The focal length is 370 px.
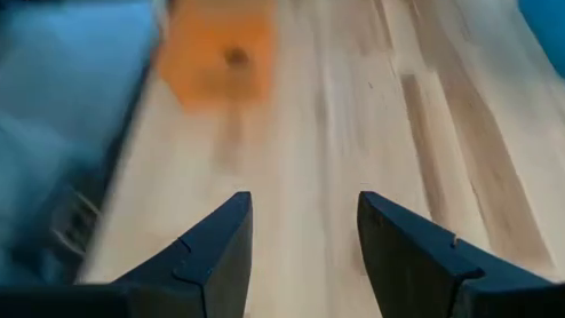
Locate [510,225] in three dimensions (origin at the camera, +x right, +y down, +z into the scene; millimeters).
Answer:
(200, 58, 327)

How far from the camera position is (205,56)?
1.621 ft

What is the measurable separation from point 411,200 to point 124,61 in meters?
0.428

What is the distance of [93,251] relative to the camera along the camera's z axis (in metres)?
0.353

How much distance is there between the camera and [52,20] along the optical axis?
605 mm

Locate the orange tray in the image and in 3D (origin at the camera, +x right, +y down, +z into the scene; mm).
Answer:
(217, 46), at (-89, -156, 504)

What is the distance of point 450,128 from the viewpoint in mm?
391

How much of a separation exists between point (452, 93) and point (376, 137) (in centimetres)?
10.8

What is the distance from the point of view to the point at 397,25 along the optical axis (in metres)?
0.495

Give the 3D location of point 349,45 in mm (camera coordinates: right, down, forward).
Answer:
(88, -151, 484)

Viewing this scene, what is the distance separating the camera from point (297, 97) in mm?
440

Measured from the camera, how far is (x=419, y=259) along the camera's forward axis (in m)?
0.071

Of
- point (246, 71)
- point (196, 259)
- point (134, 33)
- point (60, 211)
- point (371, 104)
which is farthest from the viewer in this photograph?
point (134, 33)

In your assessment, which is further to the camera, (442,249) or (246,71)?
(246,71)

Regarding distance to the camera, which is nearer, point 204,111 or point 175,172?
point 175,172

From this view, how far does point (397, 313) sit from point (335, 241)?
25.9cm

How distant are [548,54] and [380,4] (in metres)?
0.221

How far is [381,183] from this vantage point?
364 mm
